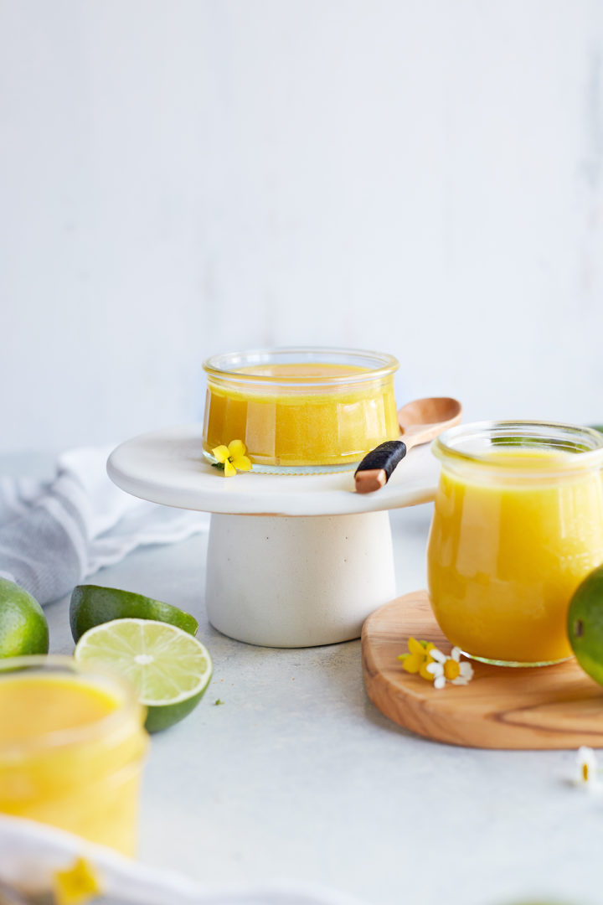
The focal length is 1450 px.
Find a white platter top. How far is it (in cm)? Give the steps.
Pixel: (256, 493)
Opposite edges: (106, 468), (432, 495)
Span in pixels = √((432 - 106)² + (495 - 468)²) = 327 px
True span ≈ 15.0 cm
Depth = focal length × true span / span in pixels = 1450 × 15.0 / 327 = 66.5 cm
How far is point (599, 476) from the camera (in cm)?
63.1
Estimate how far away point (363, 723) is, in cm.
63.4
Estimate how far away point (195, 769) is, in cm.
60.3
